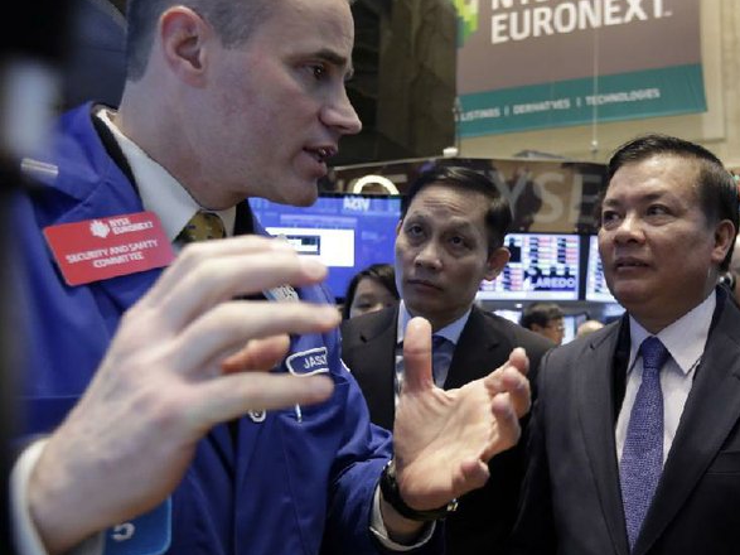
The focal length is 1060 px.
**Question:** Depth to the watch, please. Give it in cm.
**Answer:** 81.4

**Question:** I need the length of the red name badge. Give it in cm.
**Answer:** 8.2

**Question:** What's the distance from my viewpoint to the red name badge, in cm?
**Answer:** 72.6

